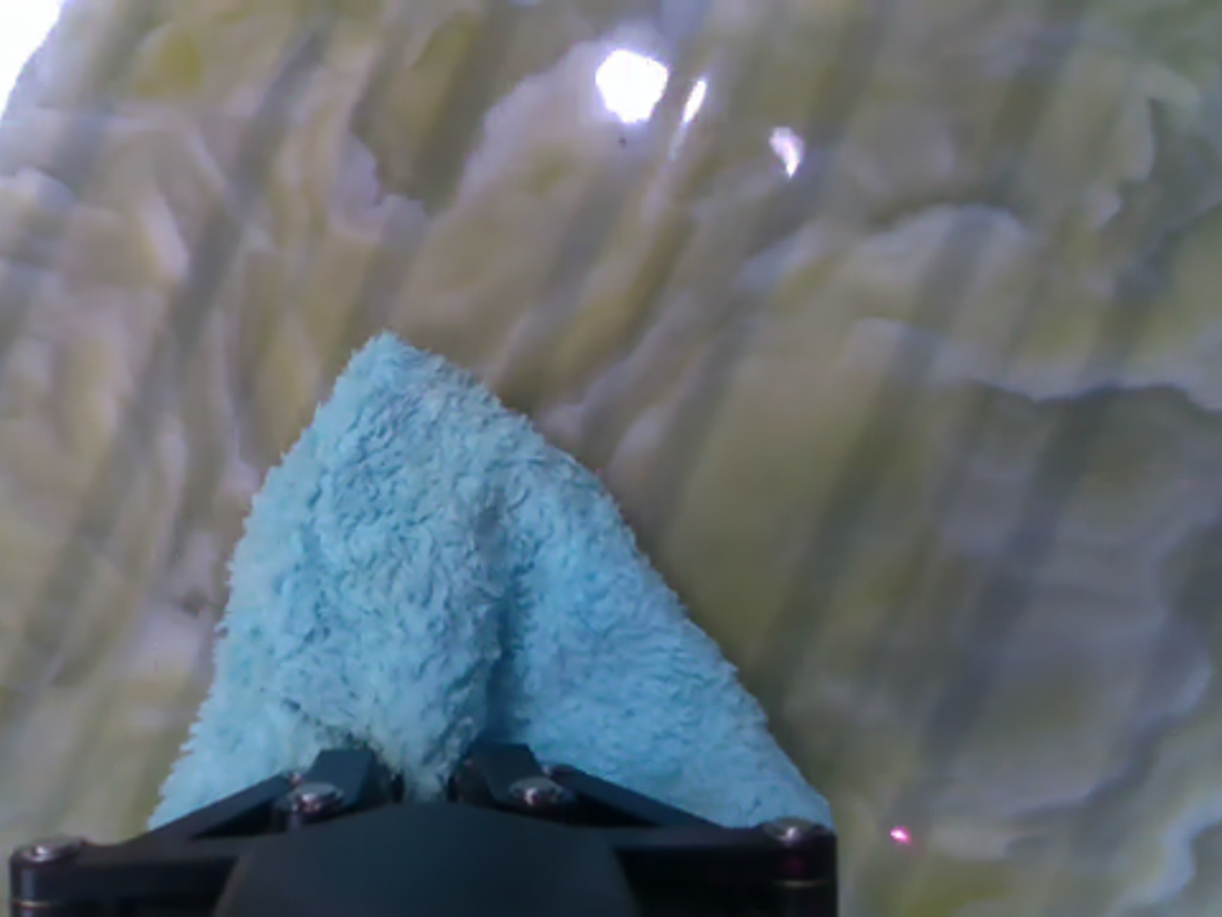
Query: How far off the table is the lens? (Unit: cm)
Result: 26.8 cm
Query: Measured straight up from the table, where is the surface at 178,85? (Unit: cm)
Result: 0.0 cm
